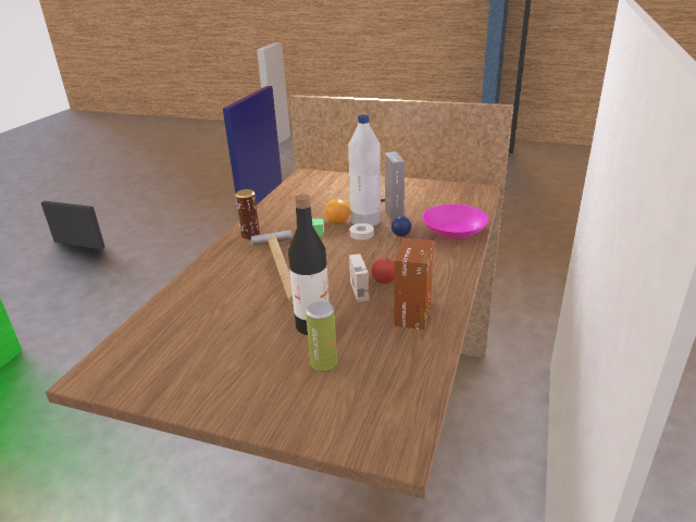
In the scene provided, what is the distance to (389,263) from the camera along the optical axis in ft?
4.31

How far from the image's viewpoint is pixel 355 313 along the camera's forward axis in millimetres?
1236

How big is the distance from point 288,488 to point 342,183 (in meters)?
1.00

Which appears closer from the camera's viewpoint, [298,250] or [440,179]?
[298,250]

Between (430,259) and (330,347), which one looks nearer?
(330,347)

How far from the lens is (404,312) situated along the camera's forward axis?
116.6 centimetres

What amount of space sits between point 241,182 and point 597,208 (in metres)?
1.93

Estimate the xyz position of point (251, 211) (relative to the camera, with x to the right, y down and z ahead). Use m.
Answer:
(-0.265, -0.136, 1.526)

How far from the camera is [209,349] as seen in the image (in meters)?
1.15

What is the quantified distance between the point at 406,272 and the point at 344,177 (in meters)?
0.90

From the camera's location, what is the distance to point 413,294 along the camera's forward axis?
1.14 meters

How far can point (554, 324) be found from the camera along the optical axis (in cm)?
237.0

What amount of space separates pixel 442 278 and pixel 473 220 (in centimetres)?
31.0

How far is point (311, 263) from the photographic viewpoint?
3.564ft

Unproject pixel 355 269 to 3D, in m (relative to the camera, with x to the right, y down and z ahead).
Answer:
(0.016, 0.018, 1.255)

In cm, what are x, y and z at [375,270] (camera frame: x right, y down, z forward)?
(6.6, 2.2, 131.3)

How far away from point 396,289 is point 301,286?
195 mm

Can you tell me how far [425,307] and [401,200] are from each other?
529 mm

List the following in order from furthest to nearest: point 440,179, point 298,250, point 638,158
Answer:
point 440,179 > point 298,250 > point 638,158

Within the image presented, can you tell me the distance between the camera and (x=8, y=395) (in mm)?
2116

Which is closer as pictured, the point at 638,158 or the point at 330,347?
the point at 638,158

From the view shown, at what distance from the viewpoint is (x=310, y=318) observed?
1.01 m

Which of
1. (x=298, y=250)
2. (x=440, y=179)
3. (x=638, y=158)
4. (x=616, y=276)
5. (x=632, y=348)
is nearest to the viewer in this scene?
(x=632, y=348)
